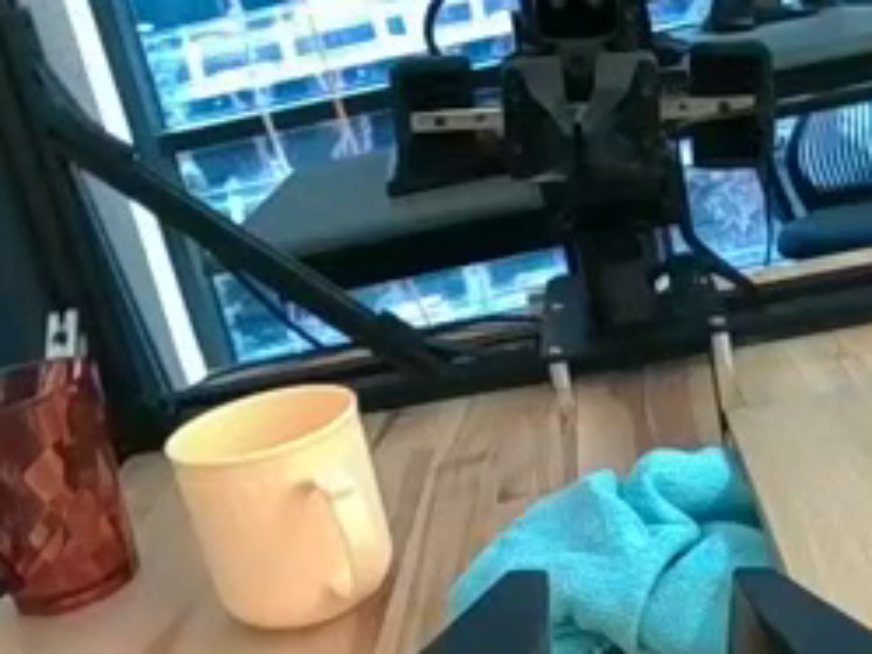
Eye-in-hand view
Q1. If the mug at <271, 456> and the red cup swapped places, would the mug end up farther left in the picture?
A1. yes

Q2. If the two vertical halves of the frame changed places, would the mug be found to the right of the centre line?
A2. yes

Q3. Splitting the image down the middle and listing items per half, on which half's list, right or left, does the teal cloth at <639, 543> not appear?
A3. left

